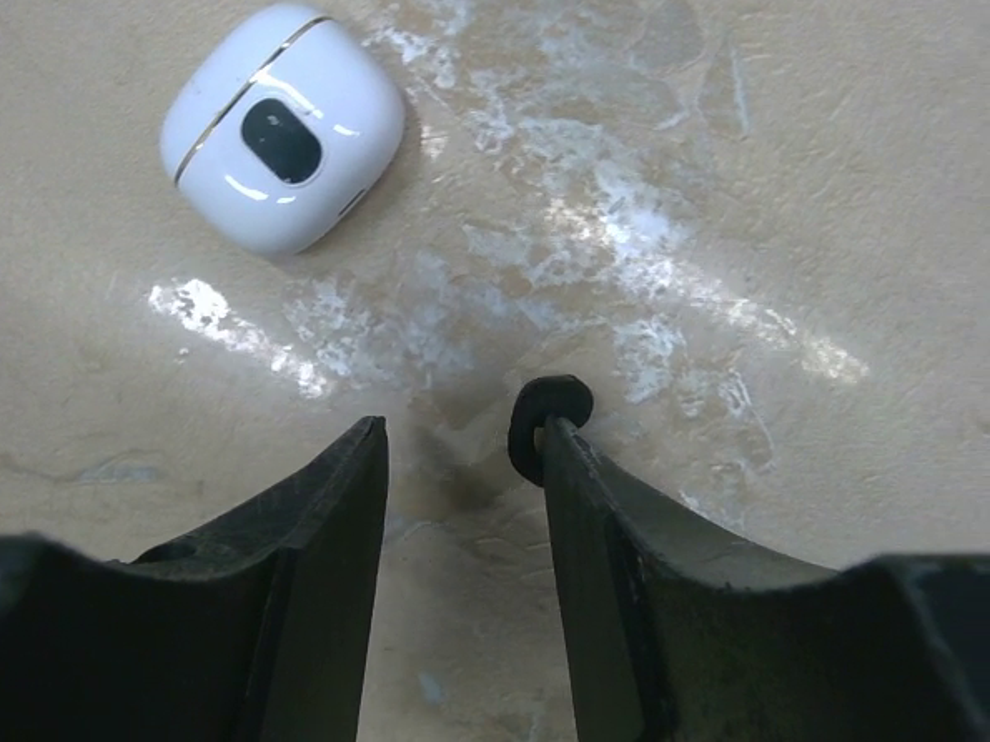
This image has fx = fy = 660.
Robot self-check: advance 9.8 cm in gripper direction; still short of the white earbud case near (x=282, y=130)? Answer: Nope
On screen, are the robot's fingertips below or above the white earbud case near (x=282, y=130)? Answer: The robot's fingertips appear below the white earbud case near (x=282, y=130) in the 2D image.
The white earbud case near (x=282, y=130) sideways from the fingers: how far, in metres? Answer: 0.039 m left, approximately.
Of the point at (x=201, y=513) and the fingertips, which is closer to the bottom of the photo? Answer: The point at (x=201, y=513) is nearer the bottom of the photo than the fingertips.
